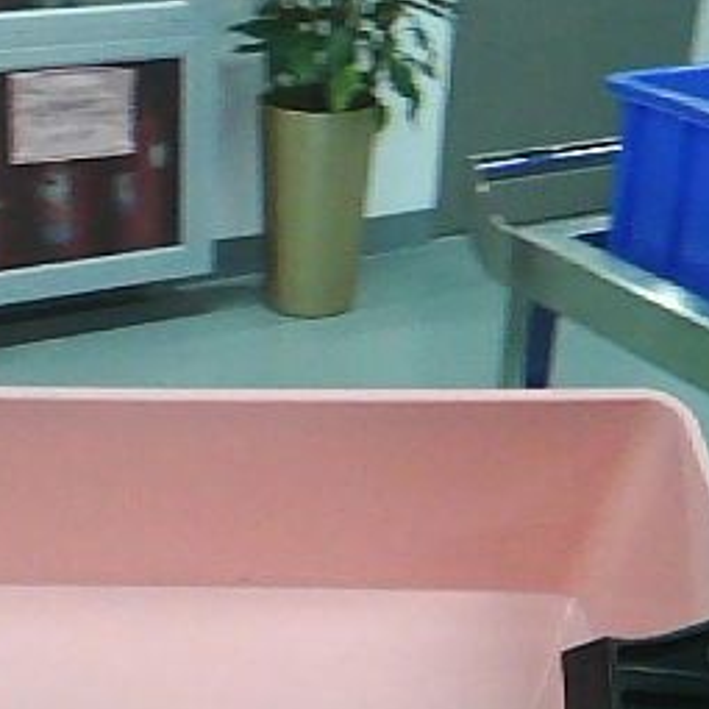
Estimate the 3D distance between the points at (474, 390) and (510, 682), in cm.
11.0
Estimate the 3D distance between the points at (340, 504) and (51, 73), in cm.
278.1
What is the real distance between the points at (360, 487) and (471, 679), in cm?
7.9
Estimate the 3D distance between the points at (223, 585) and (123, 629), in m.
0.039
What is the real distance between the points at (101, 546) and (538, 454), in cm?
15.0
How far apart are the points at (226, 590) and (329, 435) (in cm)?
8.5
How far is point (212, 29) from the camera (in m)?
3.215
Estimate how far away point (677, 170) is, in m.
1.245
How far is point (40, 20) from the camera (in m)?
2.994
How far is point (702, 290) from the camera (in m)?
1.220
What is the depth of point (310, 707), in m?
0.459
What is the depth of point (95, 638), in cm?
47.6
